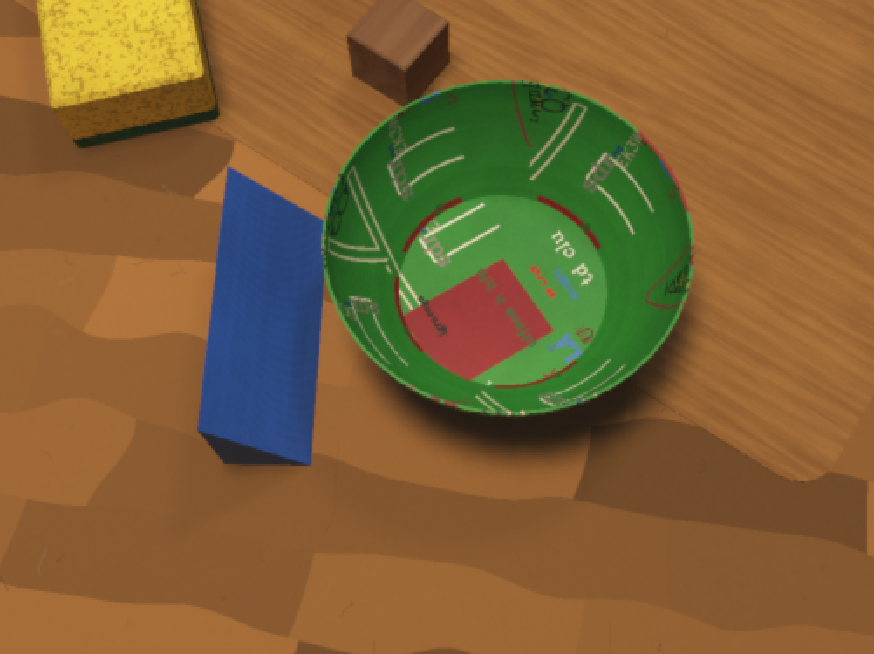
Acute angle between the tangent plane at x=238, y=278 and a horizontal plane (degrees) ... 55
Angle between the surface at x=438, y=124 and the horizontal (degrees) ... 67
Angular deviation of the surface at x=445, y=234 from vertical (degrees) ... 90
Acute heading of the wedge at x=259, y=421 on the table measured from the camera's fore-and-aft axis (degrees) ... 4
